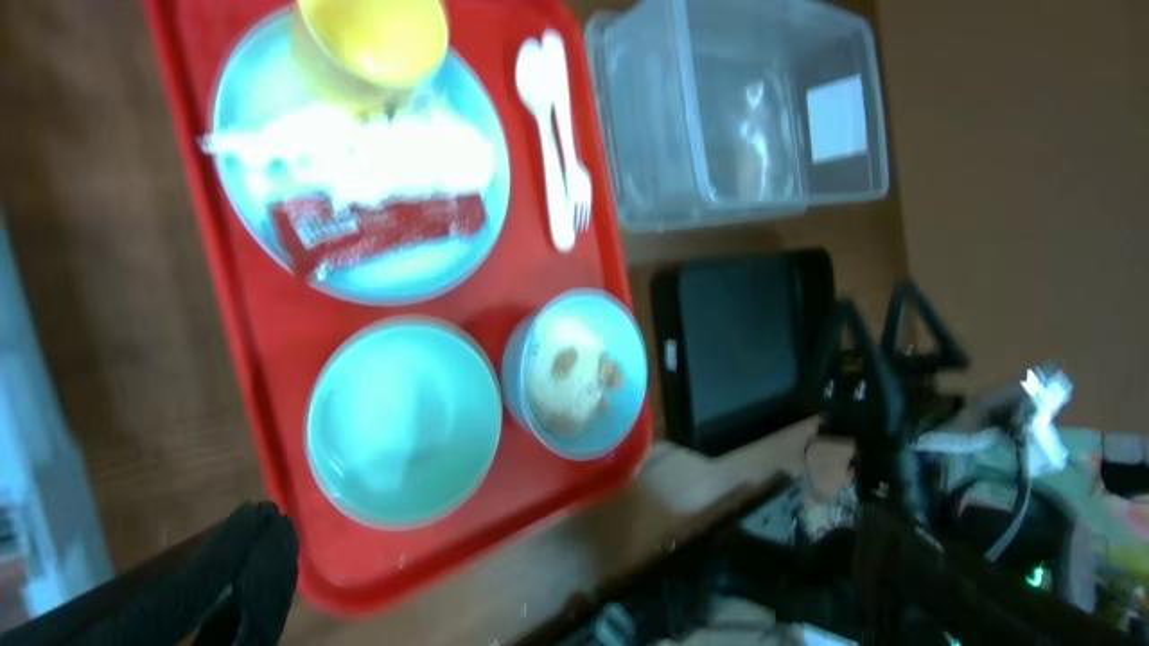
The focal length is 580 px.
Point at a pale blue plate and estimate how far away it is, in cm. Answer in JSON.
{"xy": [404, 411], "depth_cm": 38.5}
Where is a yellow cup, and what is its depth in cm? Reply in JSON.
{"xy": [368, 43], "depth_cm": 30.9}
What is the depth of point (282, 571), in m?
0.092
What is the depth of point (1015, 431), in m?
0.355
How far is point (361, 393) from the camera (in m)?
0.368
